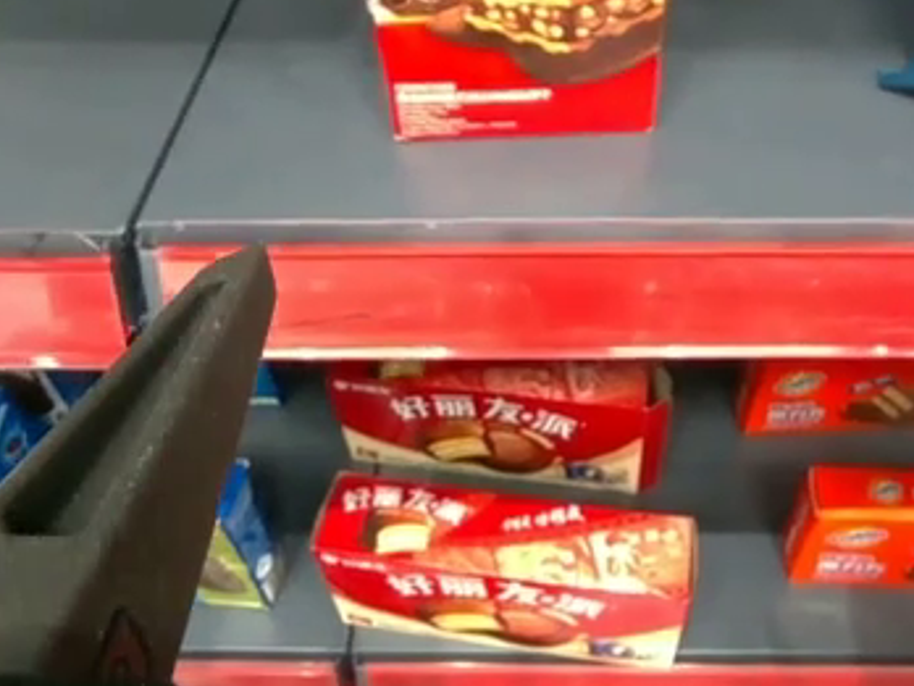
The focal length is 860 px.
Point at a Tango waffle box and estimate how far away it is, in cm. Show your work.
Pixel: (474, 566)
Opposite edges: (313, 545), (688, 595)
Span in the image = √((688 - 313)² + (595 - 545)²) = 378 px
True span ≈ 23.1 cm
Depth = focal length · true span / span in the image = 860 · 23.1 / 378 = 52.6 cm
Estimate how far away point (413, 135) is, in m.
0.32
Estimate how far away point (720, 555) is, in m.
0.64
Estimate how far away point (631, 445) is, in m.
0.62
